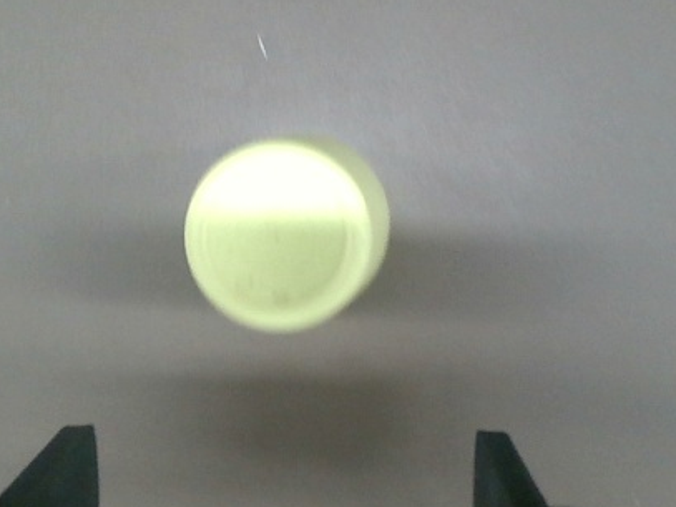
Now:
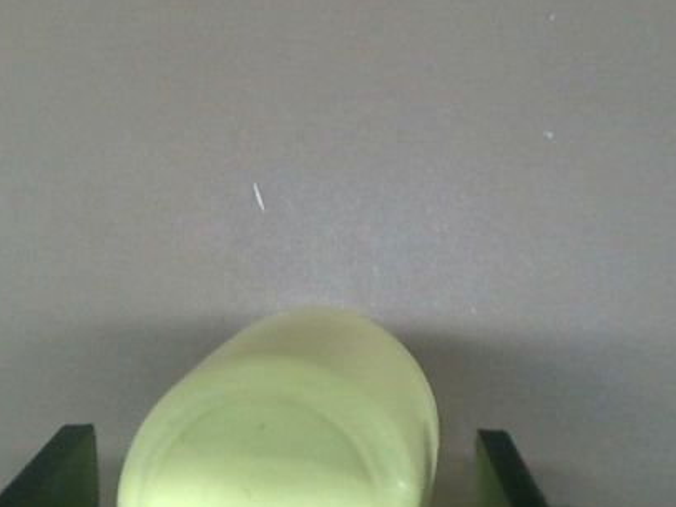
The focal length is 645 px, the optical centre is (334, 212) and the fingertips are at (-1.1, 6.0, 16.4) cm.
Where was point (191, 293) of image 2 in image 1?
[213, 125]
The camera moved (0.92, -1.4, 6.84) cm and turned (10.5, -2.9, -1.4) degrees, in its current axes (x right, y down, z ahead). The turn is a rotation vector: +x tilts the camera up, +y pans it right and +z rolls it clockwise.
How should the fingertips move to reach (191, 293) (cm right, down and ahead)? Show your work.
In image 1: (213, 125)
Lens distortion: small
Corrected for the turn = (213, 125) rotated by (-10.5, 2.9, 1.4) degrees = (248, 241)
Parallax in x = 248 − 191 = 57 px
Pixels from centre = 248 − 334 = -86 px
Depth = (focal length × move right − pixels from centre × move ahead) ÷ parallax = (645 × 0.92 − (-86) × 6.84) ÷ 57 = (593.4 − (-588.24)) ÷ 57 = 1181.64 ÷ 57 = 20.7 cm
Right of the camera = (x − centre x) × depth ÷ focal length = (191 − 334) × 20.7 ÷ 645 = -4.6 cm
Down from the camera = (y − centre y) × depth ÷ focal length = (293 − 212) × 20.7 ÷ 645 = 2.6 cm
Offset = (right, down, depth) − fingertips = (-4.6, 2.6, 20.7) − (-1.1, 6.0, 16.4) = (-3.5, -3.4, 4.3) cm
If I closed now, would that point be between the fingertips? no
